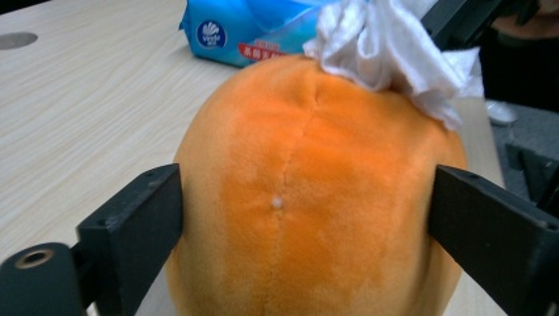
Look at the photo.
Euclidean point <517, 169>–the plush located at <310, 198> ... 144.7 cm
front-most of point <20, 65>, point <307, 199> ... point <307, 199>
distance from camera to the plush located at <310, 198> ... 7.4 cm
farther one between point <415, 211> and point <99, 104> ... point <99, 104>
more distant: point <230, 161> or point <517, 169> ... point <517, 169>
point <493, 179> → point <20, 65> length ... 45.0 cm
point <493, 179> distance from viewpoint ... 21.7 cm
